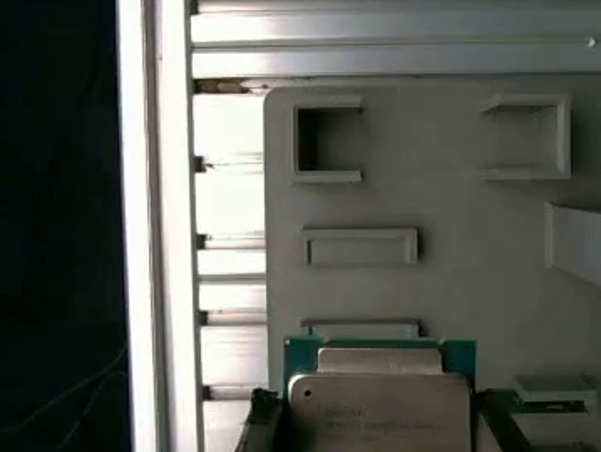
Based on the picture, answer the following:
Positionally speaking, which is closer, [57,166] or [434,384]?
[434,384]

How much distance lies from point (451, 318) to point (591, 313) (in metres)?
0.07

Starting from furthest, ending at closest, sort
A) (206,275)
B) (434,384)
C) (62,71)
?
(62,71)
(206,275)
(434,384)

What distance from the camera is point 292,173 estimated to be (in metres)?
0.29

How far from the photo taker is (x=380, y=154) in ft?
1.07

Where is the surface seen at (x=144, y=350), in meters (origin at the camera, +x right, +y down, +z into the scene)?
(-0.080, 0.064, 0.349)

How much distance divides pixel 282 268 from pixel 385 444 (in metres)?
0.19

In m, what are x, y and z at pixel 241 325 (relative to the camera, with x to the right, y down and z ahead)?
(-0.030, 0.051, 0.347)

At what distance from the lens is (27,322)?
120.8 cm

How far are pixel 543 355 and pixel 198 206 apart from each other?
0.19m

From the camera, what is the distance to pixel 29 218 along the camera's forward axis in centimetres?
118.9

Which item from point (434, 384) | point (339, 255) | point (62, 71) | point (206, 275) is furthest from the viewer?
point (62, 71)

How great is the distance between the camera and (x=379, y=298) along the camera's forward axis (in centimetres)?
33.3

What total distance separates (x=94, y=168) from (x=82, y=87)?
0.14 metres

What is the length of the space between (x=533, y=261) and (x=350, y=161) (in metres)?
0.10

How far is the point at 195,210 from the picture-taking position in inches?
13.59

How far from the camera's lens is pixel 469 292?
332 millimetres

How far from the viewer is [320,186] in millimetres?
331

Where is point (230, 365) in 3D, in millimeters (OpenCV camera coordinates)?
(-36, 72, 350)

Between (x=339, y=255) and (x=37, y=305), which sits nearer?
(x=339, y=255)

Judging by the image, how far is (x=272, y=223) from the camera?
13.13 inches

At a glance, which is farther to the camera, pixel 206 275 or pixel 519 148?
pixel 206 275

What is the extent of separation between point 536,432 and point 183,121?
0.790 ft
